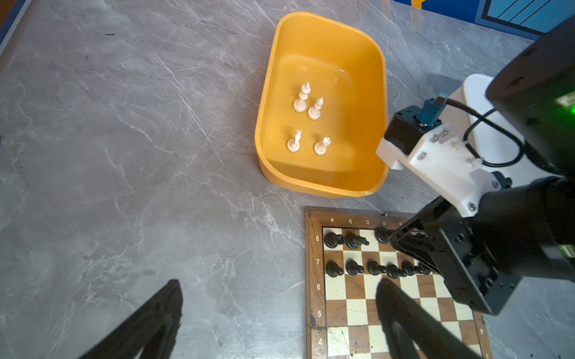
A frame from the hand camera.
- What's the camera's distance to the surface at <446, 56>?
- 440 mm
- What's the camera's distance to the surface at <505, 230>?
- 133 mm
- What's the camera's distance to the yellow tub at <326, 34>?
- 310 mm
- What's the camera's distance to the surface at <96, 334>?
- 198 mm
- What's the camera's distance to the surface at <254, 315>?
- 229 mm
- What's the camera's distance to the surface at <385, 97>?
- 273 mm
